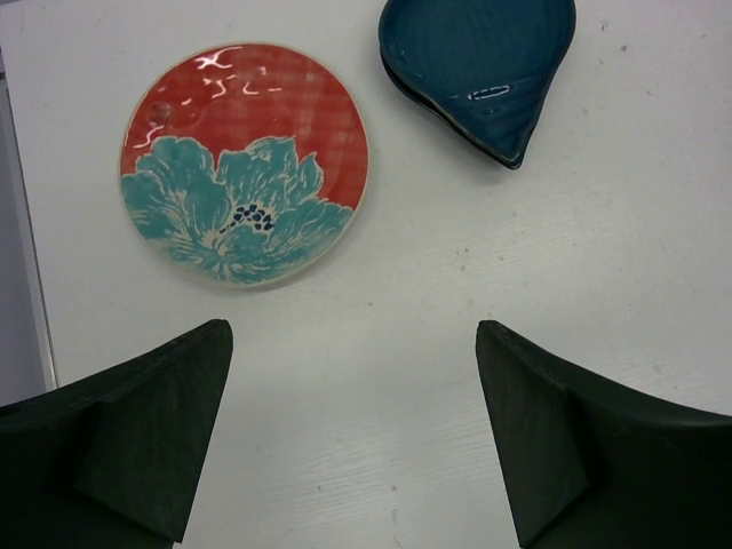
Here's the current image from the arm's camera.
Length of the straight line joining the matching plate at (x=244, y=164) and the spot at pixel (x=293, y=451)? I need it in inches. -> About 9.8 inches, straight-line.
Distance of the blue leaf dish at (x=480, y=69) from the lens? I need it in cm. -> The camera is 36.4 centimeters from the blue leaf dish at (x=480, y=69).
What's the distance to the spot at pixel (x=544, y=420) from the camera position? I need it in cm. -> It's roughly 9.2 centimeters from the lens.
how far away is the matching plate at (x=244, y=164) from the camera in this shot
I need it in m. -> 0.390 meters.
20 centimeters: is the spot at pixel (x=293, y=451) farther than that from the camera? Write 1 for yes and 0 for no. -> 1
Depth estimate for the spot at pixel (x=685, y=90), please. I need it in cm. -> The camera is 39.1 centimeters from the spot at pixel (x=685, y=90).
